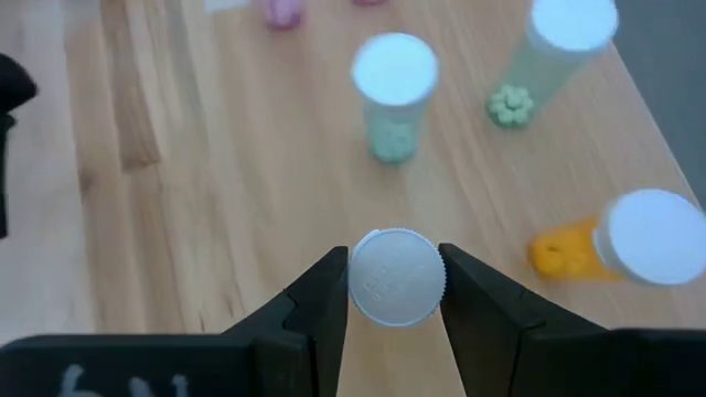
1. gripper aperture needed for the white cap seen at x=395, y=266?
0.025 meters.
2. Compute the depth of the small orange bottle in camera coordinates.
0.097 meters.
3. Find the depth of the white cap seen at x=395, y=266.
0.095 meters.
